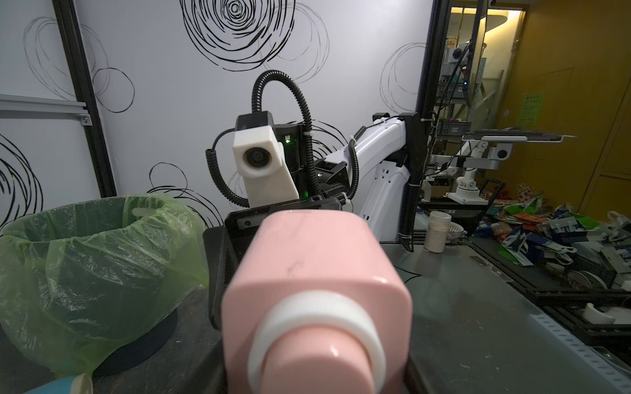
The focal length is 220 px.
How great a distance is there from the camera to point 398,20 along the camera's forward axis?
638mm

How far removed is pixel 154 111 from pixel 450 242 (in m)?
1.109

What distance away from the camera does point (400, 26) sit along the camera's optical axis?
2.107 feet

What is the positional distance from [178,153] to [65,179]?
28.8cm

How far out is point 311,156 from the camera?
284 millimetres

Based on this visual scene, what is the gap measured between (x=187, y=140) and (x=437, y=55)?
0.802 metres

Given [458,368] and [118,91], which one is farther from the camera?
[118,91]

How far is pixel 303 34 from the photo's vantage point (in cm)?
64.0

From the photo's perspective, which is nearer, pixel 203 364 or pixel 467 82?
pixel 203 364

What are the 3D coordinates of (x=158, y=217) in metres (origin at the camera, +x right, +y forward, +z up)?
(-0.255, 0.364, -0.028)

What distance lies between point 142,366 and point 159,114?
0.627 m

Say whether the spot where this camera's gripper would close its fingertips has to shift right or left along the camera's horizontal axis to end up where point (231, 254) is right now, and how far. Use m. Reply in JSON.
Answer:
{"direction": "left", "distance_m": 0.076}

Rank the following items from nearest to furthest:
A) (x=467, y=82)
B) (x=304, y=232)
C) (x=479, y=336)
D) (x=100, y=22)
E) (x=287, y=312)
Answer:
1. (x=287, y=312)
2. (x=304, y=232)
3. (x=479, y=336)
4. (x=467, y=82)
5. (x=100, y=22)

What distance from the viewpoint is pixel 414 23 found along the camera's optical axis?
64.1cm

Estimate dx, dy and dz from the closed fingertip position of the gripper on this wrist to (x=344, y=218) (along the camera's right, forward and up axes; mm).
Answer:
(14, 4, 42)

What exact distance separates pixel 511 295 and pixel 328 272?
0.765 meters

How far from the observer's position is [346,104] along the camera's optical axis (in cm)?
69.5

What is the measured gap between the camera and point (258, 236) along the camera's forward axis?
0.284ft

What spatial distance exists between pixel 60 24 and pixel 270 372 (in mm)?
980

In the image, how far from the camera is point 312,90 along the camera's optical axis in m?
0.680

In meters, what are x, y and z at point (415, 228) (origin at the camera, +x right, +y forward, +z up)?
(0.421, 0.909, -0.115)

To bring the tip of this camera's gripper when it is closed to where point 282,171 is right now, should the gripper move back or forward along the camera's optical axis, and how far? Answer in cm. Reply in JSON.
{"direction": "forward", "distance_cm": 10.1}

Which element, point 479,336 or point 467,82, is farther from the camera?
point 467,82

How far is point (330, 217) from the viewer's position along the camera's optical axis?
0.324 feet

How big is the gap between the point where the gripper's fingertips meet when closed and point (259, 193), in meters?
0.138

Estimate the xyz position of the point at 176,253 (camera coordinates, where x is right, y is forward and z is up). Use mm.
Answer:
(-222, 359, -83)

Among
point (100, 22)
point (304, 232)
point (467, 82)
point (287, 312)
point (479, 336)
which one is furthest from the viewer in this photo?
point (100, 22)
